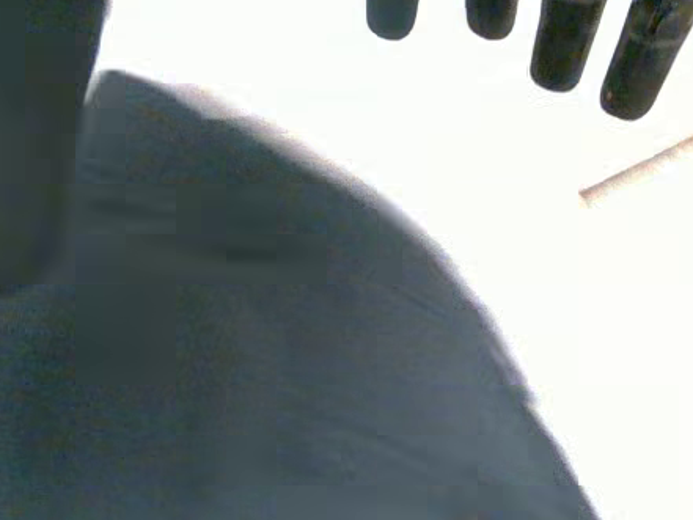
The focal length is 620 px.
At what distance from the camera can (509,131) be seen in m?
0.758

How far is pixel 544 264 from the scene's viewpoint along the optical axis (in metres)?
0.632

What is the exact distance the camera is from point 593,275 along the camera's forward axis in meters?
0.776

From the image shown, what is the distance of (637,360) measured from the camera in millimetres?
714

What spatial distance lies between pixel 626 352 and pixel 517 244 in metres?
0.244

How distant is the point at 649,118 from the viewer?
79.3 centimetres

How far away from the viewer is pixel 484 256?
1.722 feet

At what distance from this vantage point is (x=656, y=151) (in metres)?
0.833

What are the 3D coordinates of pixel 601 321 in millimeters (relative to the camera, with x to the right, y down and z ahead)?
(296, 71, 708)

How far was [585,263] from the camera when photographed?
765 mm

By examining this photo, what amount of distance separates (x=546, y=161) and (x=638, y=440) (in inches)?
15.10

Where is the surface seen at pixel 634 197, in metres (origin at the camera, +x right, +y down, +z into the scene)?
(0.389, -0.085, 0.818)

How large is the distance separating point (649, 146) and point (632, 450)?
17.33 inches
